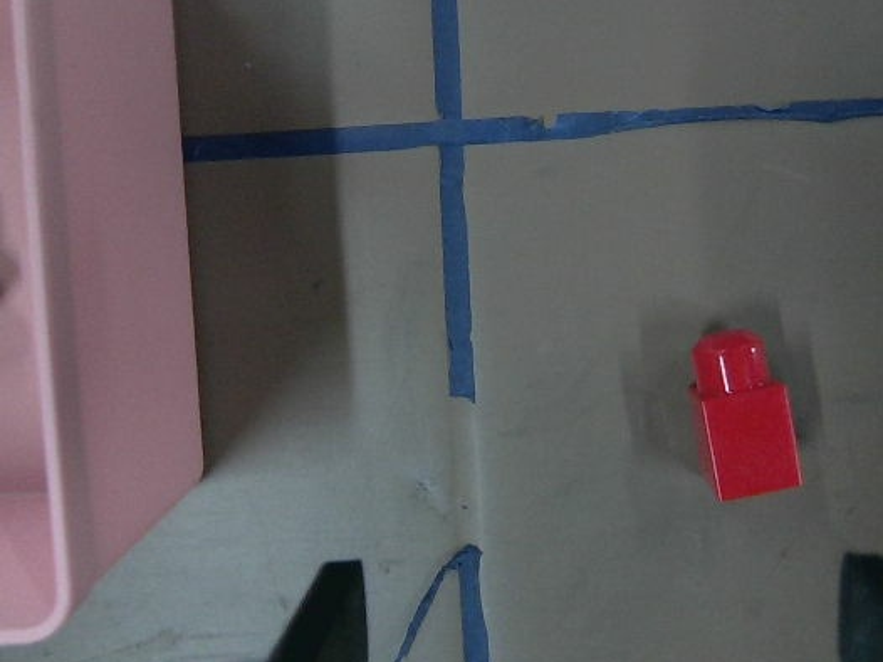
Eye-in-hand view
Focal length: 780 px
red block pixel:
(x=749, y=432)
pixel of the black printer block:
Not in view.
